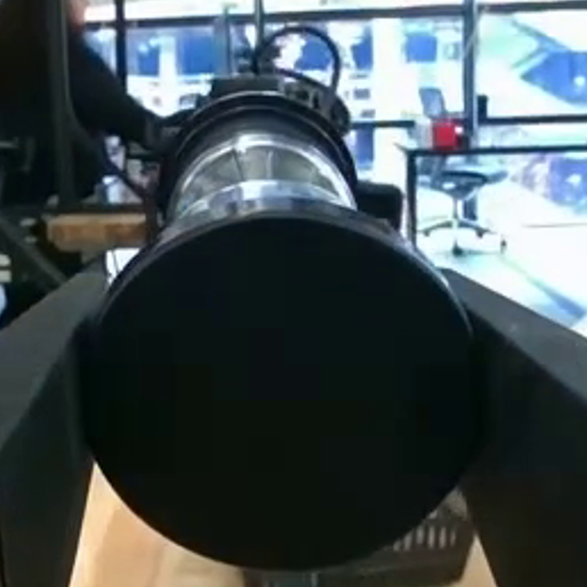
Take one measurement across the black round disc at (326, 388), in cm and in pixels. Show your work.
True size ≈ 4.4 cm
Opposite edges: (84, 400), (473, 382)
Size in the image = √((473 − 84)² + (400 − 382)²) = 389 px
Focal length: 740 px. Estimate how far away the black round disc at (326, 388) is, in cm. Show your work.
Distance from the camera = focal length × true size / size in the image = 740 × 4.4 / 389 = 8.4 cm
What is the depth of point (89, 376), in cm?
8.6
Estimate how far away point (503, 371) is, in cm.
8.2
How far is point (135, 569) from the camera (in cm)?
46.7
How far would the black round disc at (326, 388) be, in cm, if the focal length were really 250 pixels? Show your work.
Distance from the camera = focal length × true size / size in the image = 250 × 4.4 / 389 = 2.8 cm
